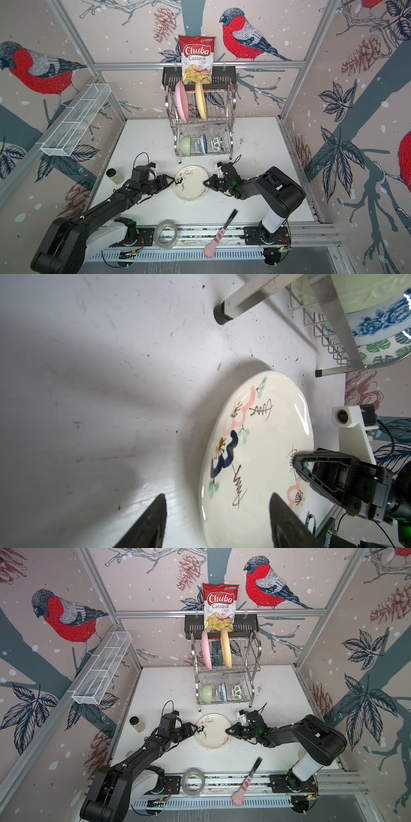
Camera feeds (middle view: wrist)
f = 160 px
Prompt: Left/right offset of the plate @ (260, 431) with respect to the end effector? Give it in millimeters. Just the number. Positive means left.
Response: -52

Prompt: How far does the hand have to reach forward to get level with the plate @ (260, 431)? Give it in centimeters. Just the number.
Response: 9.1

